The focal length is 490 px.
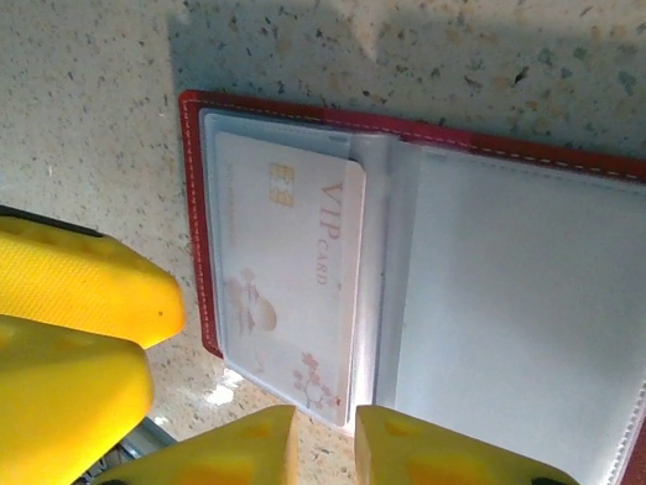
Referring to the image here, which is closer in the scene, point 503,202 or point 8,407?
point 8,407

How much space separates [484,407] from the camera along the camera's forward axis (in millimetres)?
116

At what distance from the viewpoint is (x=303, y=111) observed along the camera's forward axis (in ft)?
0.446

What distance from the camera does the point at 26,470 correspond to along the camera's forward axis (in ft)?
0.254

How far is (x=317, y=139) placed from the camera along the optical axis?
12.4 cm

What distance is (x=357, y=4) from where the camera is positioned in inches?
4.57

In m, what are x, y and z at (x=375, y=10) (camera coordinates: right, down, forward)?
(0.012, -0.054, 0.113)

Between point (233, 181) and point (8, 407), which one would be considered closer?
point (8, 407)

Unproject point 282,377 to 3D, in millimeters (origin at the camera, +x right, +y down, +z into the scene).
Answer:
(-13, 45, 161)

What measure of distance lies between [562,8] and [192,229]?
0.135 meters

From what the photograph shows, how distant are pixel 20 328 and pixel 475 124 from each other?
10.0 cm

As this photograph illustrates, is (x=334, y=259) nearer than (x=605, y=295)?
No

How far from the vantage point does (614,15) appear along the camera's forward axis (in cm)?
8.5

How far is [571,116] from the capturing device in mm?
94

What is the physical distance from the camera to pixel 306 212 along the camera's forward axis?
13.1cm

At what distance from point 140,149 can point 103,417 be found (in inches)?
5.34

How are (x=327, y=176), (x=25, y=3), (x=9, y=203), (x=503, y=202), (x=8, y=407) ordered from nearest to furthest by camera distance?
(x=8, y=407)
(x=503, y=202)
(x=327, y=176)
(x=25, y=3)
(x=9, y=203)

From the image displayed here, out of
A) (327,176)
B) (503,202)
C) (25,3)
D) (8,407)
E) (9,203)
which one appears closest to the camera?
(8,407)

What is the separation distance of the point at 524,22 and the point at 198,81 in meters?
0.105

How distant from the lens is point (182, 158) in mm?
181

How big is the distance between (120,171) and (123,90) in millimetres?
37

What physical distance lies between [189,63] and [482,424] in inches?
5.54

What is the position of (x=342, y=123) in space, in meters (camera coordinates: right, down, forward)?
(0.005, -0.031, 0.128)
